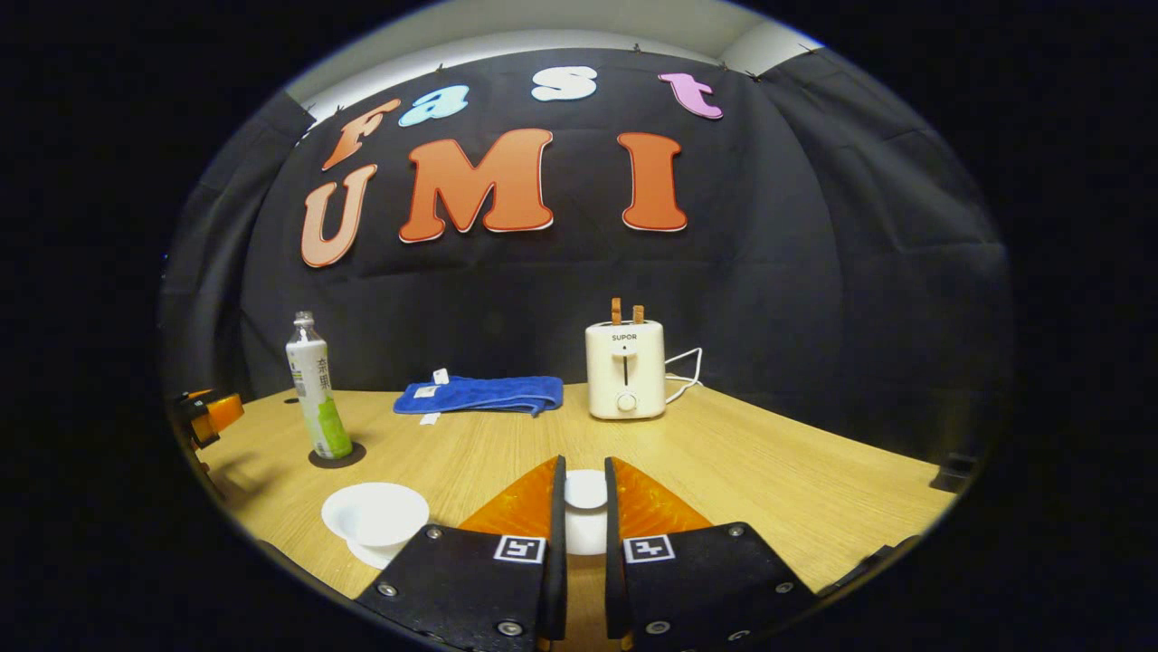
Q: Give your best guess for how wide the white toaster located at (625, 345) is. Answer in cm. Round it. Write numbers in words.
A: twelve centimetres
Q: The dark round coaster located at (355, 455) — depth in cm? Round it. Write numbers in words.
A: twenty-eight centimetres
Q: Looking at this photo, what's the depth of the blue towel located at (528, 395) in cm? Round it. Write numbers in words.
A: fifty-five centimetres
